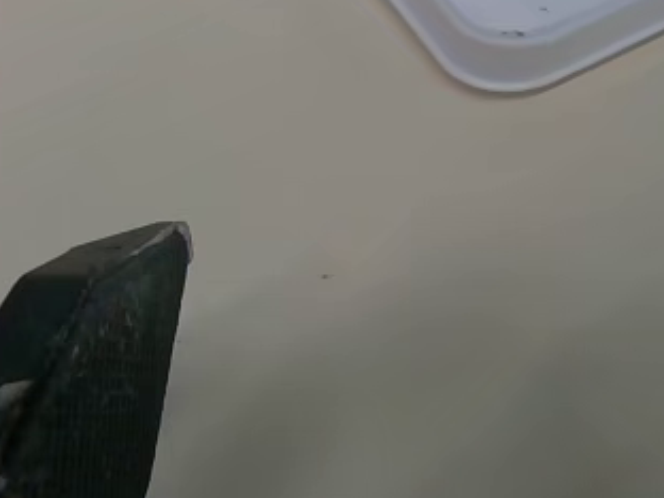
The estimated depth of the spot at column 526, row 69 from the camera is 0.174 meters.
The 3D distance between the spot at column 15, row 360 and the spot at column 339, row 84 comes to 0.121 meters.
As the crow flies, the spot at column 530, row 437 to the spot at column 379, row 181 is 0.058 meters.
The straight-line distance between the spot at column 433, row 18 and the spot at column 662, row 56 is 0.051 meters.
